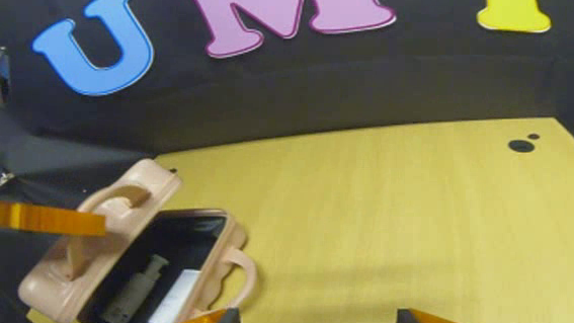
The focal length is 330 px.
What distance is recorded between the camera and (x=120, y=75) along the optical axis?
2.243ft

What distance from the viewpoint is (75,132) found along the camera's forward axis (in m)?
0.777

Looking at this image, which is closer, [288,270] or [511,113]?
[288,270]

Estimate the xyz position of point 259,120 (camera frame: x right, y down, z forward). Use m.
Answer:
(-0.068, -0.114, 0.787)

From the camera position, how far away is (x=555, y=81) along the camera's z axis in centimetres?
53.4

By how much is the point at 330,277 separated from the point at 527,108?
63.4cm

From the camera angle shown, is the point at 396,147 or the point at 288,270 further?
the point at 396,147

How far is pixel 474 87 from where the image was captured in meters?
0.608

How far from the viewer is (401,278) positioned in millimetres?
374

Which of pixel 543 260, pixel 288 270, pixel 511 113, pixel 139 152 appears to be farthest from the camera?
pixel 139 152

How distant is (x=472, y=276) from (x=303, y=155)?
1.588 feet

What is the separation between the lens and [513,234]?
36.5 centimetres

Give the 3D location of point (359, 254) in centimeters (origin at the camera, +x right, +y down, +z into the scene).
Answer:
(10.5, 15.1, 43.5)

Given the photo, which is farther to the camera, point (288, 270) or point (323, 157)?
point (323, 157)

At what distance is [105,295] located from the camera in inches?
17.02

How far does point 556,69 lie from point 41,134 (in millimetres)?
1374

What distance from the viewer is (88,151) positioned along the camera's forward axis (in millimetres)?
838

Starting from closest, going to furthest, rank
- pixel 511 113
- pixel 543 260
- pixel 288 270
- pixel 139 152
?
pixel 543 260, pixel 288 270, pixel 511 113, pixel 139 152

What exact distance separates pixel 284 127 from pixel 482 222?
52.1cm

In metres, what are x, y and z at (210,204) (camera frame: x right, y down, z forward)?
(-0.168, 0.102, 0.679)

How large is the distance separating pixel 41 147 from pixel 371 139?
3.098 feet

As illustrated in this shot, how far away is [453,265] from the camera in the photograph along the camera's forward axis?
1.186 feet

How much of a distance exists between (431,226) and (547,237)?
18.3 centimetres
